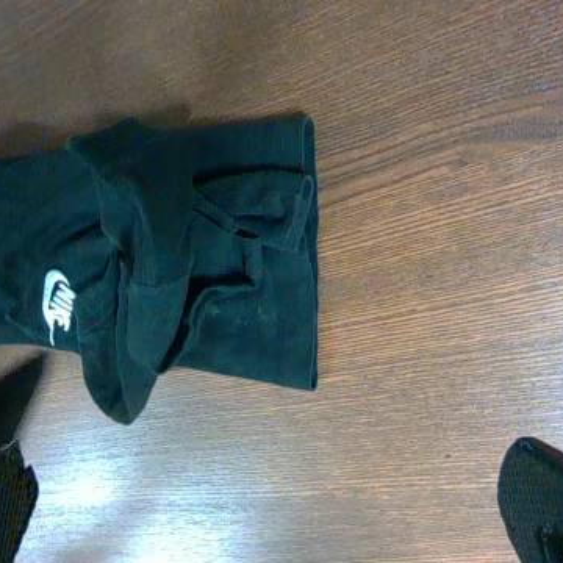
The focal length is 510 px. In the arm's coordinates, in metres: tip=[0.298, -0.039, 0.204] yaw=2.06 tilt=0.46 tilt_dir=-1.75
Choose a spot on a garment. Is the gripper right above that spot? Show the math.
Garment: at (144, 229)
Spot straight below the gripper: (399, 290)
Error right in the picture ≈ -0.119 m
Error up in the picture ≈ 0.035 m
Picture right, in the arm's axes = (cos(yaw), sin(yaw)) = (cos(2.06), sin(2.06)) = (-0.470, 0.883)
Picture up, in the arm's axes = (-sin(yaw), cos(yaw)) = (-0.883, -0.470)
Move = error right × picture right + error up × picture up = -0.119 × (-0.470, 0.883) + 0.035 × (-0.883, -0.470) = (0.025, -0.122) m
Goal = tip + move = (0.298, -0.039) + (0.025, -0.122) = (0.323, -0.161) m
Length of the move = √(0.025² + (-0.122)²) = 0.125 m
Lined up (within 0.02 m)? 0.125 ≥ 0.02, so no
